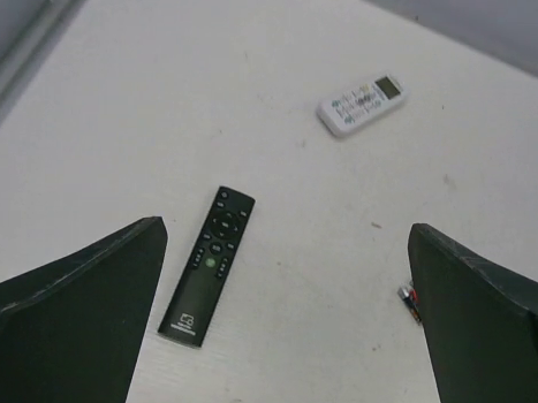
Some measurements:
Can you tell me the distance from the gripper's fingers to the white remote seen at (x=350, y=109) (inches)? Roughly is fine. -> Roughly 16 in
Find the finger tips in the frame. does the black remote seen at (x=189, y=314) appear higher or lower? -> Lower
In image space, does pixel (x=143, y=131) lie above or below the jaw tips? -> Above
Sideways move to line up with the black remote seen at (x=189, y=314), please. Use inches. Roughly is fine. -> 4 in to the left
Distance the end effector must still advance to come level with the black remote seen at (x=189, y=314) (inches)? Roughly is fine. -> Roughly 3 in
